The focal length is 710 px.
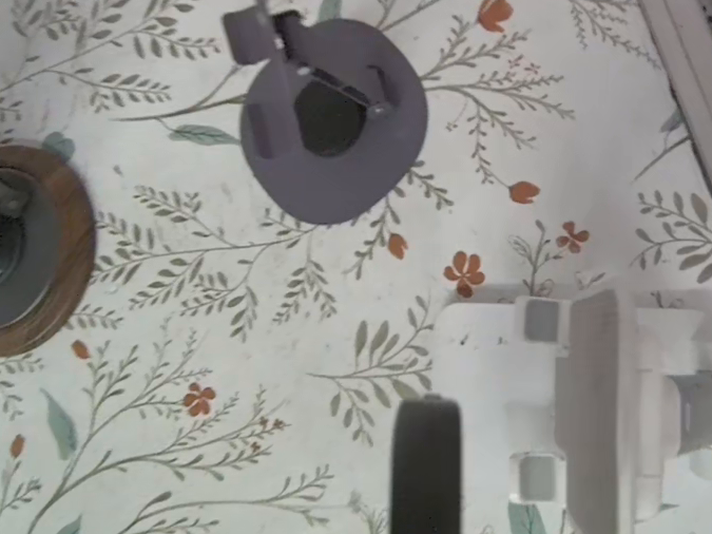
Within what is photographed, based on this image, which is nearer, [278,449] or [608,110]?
[608,110]

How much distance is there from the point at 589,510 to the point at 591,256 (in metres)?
0.12

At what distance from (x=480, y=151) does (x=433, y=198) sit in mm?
27

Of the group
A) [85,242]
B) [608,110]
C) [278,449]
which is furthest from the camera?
[85,242]

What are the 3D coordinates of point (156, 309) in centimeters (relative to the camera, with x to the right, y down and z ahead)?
(-8.7, 1.7, 33.2)

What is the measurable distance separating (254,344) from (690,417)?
0.589ft

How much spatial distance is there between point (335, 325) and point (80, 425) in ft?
0.42

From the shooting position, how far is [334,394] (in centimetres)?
30.1

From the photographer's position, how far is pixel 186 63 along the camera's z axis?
342 mm

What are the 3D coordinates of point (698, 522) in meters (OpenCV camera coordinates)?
(0.126, 0.087, 0.249)

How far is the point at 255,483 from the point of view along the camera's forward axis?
12.11 inches

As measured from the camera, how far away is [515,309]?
0.28 m

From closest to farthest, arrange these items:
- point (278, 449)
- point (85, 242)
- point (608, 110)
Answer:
point (608, 110)
point (278, 449)
point (85, 242)

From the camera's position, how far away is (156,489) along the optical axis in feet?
1.06

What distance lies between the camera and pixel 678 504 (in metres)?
0.25

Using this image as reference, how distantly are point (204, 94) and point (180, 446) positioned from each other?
0.488ft

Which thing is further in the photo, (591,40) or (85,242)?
(85,242)

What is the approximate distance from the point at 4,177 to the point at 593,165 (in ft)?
0.88

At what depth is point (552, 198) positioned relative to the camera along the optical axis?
28.0 cm

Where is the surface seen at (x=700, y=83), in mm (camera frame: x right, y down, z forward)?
(160, -79, 307)

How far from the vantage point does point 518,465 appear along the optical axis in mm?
245

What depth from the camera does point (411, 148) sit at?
30.0 cm
